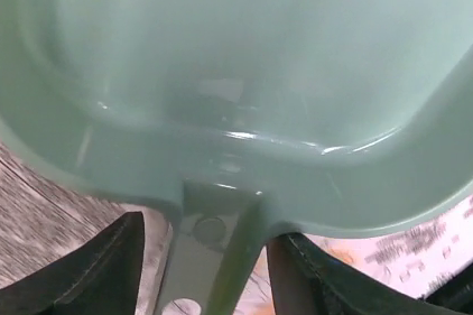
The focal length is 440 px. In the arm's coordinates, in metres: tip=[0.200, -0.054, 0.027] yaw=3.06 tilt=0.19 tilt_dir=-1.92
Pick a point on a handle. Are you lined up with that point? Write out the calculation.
Handle: at (219, 240)
Where the gripper would land: (204, 225)
Error right in the picture ≈ 0.005 m
Error up in the picture ≈ 0.004 m
Picture right, in the arm's axes = (cos(yaw), sin(yaw)) = (cos(3.06), sin(3.06)) = (-0.997, 0.082)
Picture up, in the arm's axes = (-sin(yaw), cos(yaw)) = (-0.082, -0.997)
Move = error right × picture right + error up × picture up = 0.005 × (-0.997, 0.082) + 0.004 × (-0.082, -0.997) = (-0.005, -0.004) m
Goal = tip + move = (0.200, -0.054) + (-0.005, -0.004) = (0.195, -0.058) m
Distance to move = √((-0.005)² + (-0.004)²) = 0.006 m
Lined up (within 0.02 m)? 0.006 < 0.02, so yes
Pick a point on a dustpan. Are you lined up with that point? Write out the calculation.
Dustpan: at (258, 70)
Where the gripper would land: (204, 225)
Error right in the picture ≈ 0.016 m
Error up in the picture ≈ 0.051 m
Picture right, in the arm's axes = (cos(yaw), sin(yaw)) = (cos(3.06), sin(3.06)) = (-0.997, 0.082)
Picture up, in the arm's axes = (-sin(yaw), cos(yaw)) = (-0.082, -0.997)
Move = error right × picture right + error up × picture up = 0.016 × (-0.997, 0.082) + 0.051 × (-0.082, -0.997) = (-0.020, -0.050) m
Goal = tip + move = (0.200, -0.054) + (-0.020, -0.050) = (0.180, -0.104) m
Distance to move = √((-0.020)² + (-0.050)²) = 0.054 m
Lined up (within 0.02 m)? 0.054 ≥ 0.02, so no
